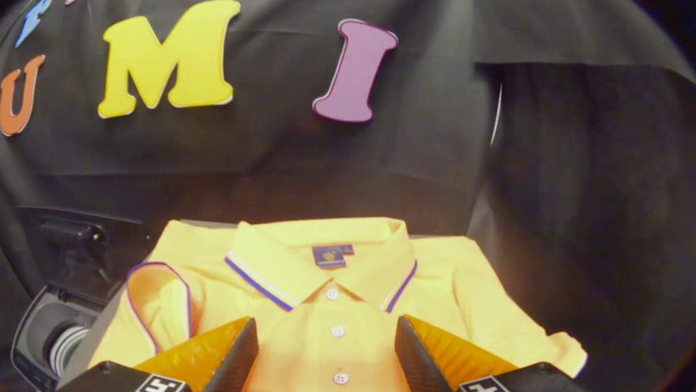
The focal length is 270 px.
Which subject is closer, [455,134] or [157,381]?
[157,381]

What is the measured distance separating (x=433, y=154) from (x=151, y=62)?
2.345 feet

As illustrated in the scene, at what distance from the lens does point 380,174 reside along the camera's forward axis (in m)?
0.658

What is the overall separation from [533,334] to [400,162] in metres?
0.542

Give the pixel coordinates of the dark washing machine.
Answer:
(65, 305)

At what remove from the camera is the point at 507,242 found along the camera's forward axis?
1.772 feet

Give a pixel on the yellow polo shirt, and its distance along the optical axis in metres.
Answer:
[332,313], 0.174 metres

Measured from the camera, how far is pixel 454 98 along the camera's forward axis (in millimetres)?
589

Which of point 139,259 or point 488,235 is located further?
point 488,235

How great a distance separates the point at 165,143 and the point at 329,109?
39.2cm

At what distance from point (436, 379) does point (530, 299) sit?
1.803 feet

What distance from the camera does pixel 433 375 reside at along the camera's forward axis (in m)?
0.079

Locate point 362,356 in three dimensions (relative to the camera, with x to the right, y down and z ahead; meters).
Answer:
(0.011, 0.113, 0.141)

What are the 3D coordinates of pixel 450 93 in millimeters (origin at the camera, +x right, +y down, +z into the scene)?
(252, -287, 585)

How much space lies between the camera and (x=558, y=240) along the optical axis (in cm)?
40.3

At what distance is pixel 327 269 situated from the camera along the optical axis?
21.6 cm

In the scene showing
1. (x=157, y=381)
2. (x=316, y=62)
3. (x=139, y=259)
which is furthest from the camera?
(x=316, y=62)

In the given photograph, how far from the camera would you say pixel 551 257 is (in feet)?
1.369

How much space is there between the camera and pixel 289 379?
118mm
